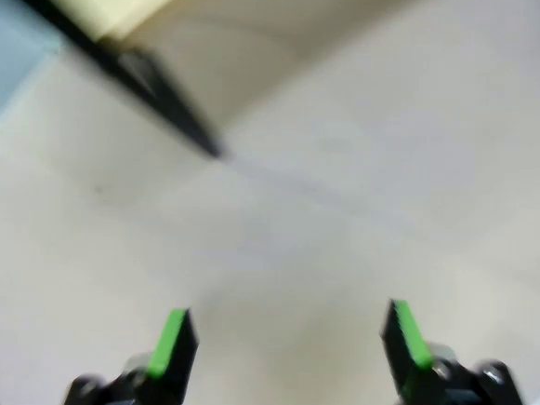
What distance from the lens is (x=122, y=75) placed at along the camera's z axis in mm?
251

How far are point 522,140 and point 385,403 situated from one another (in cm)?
24.9

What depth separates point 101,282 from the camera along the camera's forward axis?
25.0 centimetres

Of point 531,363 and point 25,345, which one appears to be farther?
point 25,345

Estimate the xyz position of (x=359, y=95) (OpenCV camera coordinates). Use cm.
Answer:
(6.8, -8.2, 24.5)

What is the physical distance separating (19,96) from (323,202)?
1.067ft

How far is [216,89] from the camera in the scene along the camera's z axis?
255mm

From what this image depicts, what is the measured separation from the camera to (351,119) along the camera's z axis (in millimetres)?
244

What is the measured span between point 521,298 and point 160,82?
0.36 meters

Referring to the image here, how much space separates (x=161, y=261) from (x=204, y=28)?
0.20 metres

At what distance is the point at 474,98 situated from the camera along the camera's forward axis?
9.29 inches

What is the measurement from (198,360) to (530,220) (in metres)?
0.30

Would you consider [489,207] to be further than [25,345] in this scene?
No

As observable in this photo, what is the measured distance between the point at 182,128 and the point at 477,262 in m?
0.25

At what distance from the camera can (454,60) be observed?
0.24 meters

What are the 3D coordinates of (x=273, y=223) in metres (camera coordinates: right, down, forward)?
(0.003, 0.015, 0.243)

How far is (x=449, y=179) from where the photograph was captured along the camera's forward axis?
23.4cm

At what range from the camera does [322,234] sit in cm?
23.9

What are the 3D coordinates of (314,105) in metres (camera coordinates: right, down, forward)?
(0.034, -0.073, 0.247)

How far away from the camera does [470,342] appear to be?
0.22 metres
